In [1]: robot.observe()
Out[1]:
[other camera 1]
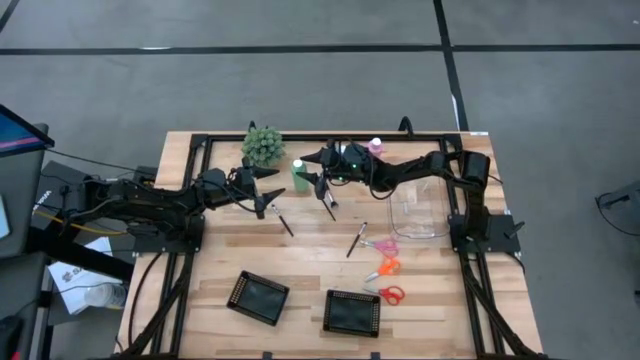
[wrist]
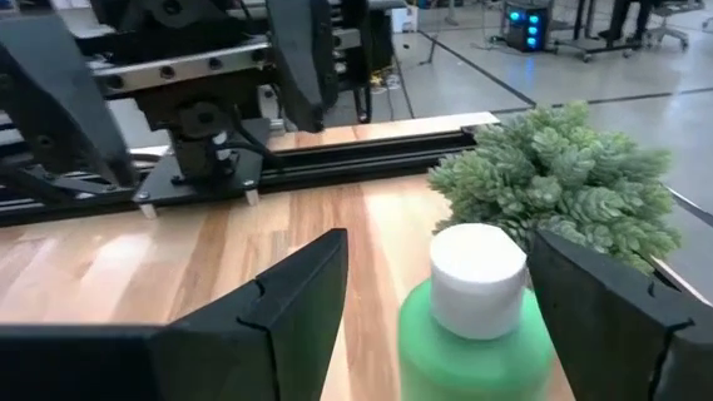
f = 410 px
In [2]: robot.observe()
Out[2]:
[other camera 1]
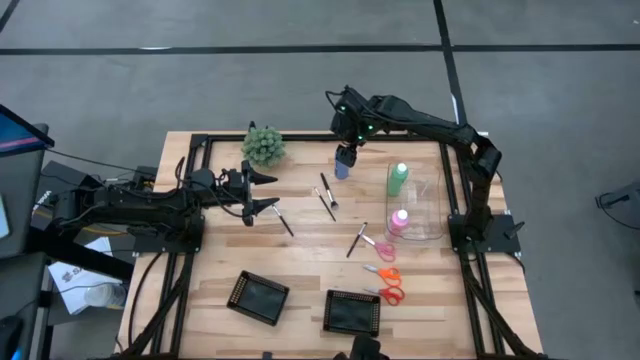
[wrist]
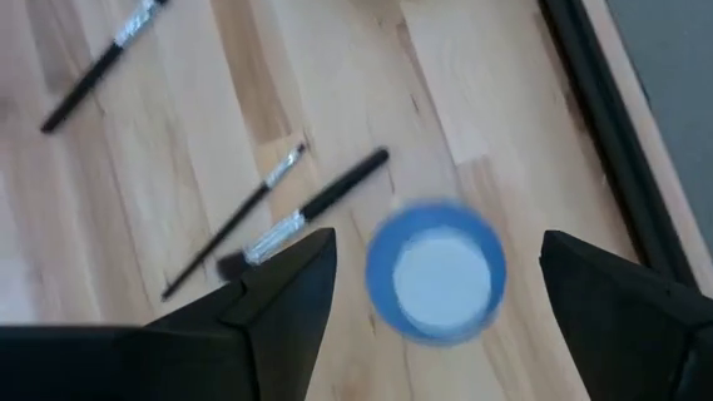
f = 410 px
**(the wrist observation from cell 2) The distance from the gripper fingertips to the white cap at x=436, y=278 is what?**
1 cm

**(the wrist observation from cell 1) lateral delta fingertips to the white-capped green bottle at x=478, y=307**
Right by 1 cm

